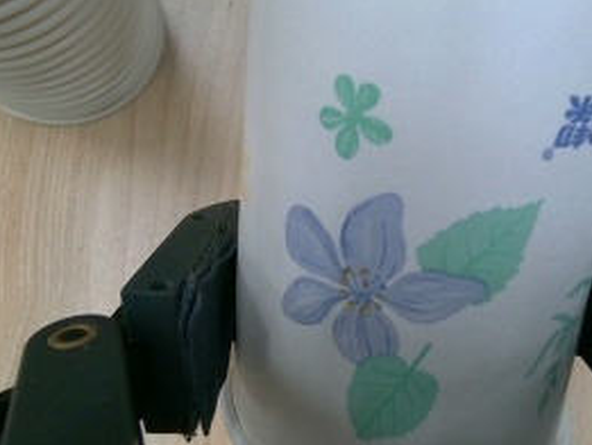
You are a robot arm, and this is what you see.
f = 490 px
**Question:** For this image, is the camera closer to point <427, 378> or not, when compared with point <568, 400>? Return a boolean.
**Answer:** true

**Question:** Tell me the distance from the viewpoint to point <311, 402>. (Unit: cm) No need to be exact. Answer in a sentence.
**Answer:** From the lens, point <311, 402> is about 8 centimeters away.

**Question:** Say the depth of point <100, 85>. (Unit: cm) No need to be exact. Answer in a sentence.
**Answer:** The camera sees point <100, 85> at a depth of 17 centimeters.

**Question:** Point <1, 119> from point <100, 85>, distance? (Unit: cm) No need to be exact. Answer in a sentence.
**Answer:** Between point <1, 119> and point <100, 85>, the distance is 5 centimeters.

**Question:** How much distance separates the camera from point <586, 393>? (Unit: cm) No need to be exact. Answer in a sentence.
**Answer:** In camera coordinates, point <586, 393> has a depth of 18 centimeters.

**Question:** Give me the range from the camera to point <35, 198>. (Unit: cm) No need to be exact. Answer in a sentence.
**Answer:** Point <35, 198> is at a depth of 19 centimeters.

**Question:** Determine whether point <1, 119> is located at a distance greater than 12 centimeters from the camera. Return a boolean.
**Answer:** true

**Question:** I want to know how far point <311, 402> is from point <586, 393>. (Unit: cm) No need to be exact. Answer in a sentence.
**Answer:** The estimated distance from point <586, 393> to point <311, 402> is 16 centimeters.

